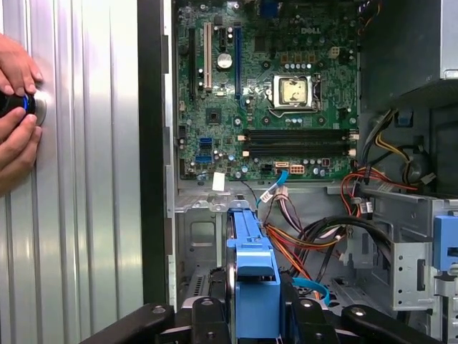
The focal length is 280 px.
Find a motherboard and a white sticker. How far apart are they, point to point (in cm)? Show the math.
Motherboard: at (268, 68), depth ≈ 38.6 cm
White sticker: at (218, 177), depth ≈ 34.0 cm
Offset across the image ≈ 16.2 cm
Depth offset = 38.6 - 34.0 = 4.6 cm
Distance = sqrt(offset across the image^2 + depth offset^2) = sqrt(16.2^2 + 4.6^2) = 16.8 cm
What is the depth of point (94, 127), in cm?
40.5
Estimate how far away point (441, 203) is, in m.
0.245
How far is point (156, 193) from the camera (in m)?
0.233
